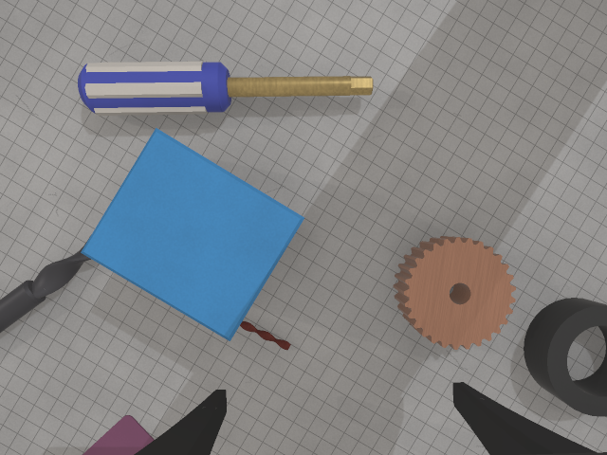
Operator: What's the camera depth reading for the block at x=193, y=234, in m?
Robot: The block at x=193, y=234 sits 0.139 m from the camera.
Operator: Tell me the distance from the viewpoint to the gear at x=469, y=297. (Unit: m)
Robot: From the lens, the gear at x=469, y=297 is about 0.181 m away.
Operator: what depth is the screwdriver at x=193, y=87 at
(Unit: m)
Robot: The photo places the screwdriver at x=193, y=87 at a depth of 0.175 m.
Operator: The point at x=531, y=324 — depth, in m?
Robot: In camera coordinates, the point at x=531, y=324 has a depth of 0.200 m.
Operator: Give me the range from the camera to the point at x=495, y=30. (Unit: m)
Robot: The point at x=495, y=30 lies at roughly 0.199 m from the camera.
